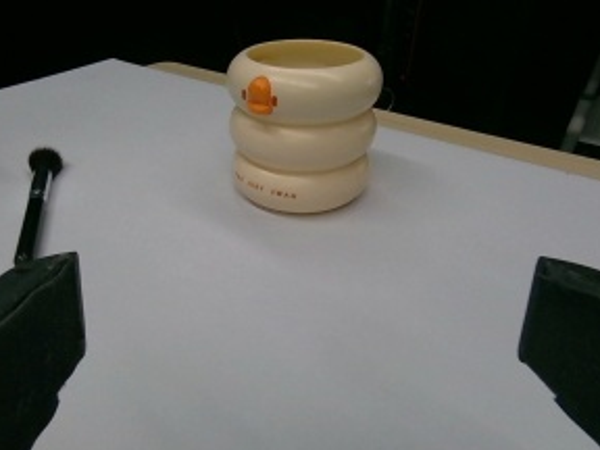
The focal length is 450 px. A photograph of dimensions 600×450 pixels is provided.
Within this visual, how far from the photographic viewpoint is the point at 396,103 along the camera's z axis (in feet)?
5.744

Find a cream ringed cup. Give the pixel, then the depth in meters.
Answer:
(303,117), 0.275 meters

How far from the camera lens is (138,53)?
3.251ft

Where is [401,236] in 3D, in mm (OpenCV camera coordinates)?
(65, 8, 302)

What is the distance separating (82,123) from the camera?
1.476ft

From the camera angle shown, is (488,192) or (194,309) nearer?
(194,309)

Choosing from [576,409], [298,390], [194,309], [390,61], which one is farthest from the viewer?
[390,61]

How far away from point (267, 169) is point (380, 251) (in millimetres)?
90

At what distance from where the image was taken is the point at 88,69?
2.012 feet

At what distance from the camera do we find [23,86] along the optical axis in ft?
1.821

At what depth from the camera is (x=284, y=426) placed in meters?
0.187

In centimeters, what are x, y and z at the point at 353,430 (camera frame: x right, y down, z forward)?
(2.2, 8.5, 18.8)

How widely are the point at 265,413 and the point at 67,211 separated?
0.219m

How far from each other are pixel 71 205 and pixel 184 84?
0.286 meters

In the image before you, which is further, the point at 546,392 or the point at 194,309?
the point at 194,309

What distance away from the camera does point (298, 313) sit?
24.2 cm

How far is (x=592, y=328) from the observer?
3.00 inches

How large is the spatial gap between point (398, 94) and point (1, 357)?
71.48 inches
